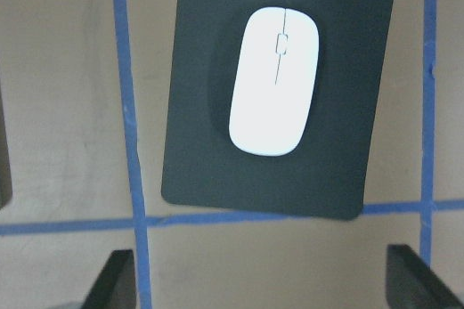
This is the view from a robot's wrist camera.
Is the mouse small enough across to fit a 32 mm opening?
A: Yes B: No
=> B
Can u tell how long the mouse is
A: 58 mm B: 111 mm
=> B
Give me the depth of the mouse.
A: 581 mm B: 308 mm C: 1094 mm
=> B
